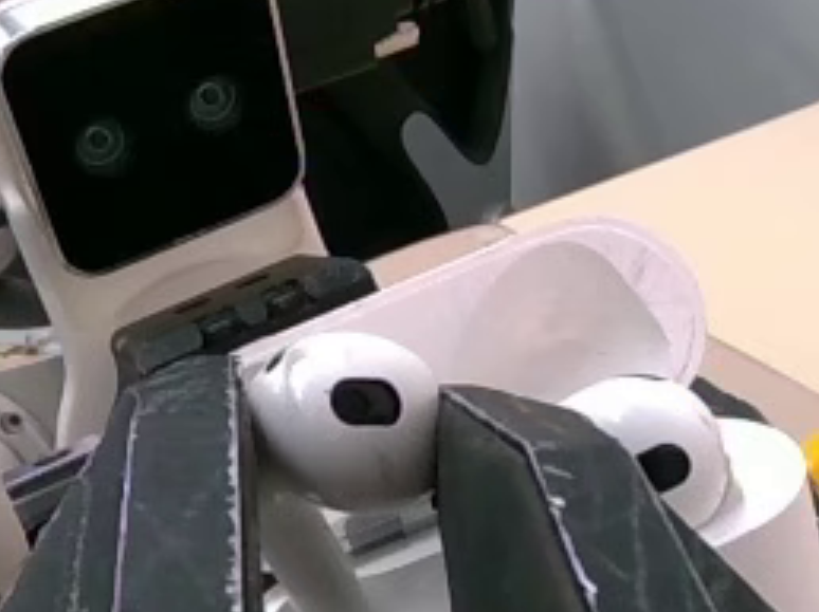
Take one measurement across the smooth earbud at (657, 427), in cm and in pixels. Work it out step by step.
Real size ≈ 1.5 cm
Endpoints: (610, 382), (725, 491)
Apparent size = √((725 - 610)² + (491 - 382)²) = 158 px
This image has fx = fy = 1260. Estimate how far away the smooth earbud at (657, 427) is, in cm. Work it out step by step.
Depth = focal length × real size / apparent size = 1260 × 1.5 / 158 = 12.0 cm
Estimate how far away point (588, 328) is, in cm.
12.5
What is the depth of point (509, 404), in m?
0.094
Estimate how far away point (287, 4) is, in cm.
19.0
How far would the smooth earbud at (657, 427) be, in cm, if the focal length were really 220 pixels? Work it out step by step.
Depth = focal length × real size / apparent size = 220 × 1.5 / 158 = 2.1 cm
